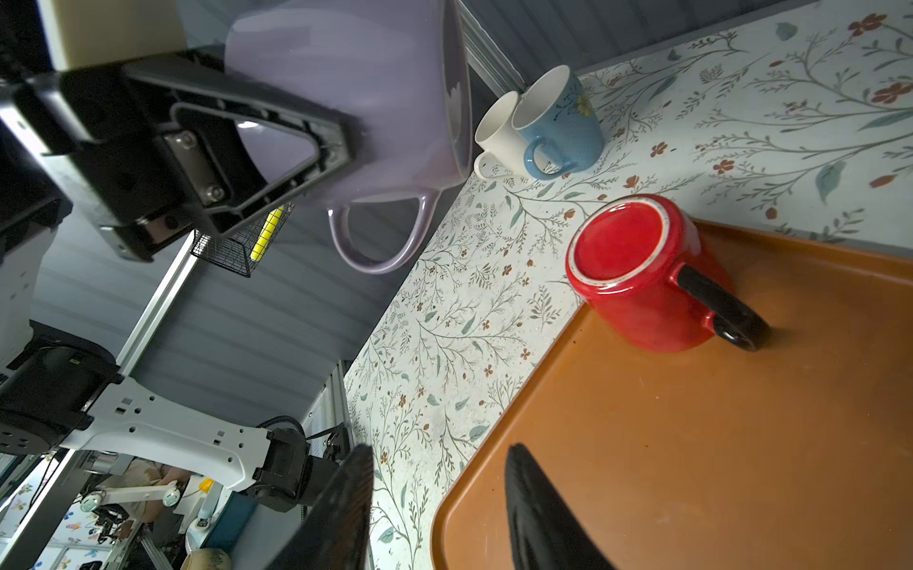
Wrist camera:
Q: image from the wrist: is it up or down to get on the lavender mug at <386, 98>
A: up
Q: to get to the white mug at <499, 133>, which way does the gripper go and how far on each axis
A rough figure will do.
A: right by 9 centimeters, up by 6 centimeters, forward by 41 centimeters
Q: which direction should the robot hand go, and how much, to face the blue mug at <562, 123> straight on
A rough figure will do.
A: right by 14 centimeters, up by 7 centimeters
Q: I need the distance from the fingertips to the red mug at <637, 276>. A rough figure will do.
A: 17 centimeters
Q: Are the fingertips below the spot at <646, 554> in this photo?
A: no
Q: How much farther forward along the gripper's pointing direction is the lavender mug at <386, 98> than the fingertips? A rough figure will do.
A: 7 centimeters
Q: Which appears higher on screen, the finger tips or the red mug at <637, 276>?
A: the red mug at <637, 276>
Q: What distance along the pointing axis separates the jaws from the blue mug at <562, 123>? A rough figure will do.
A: 34 centimeters
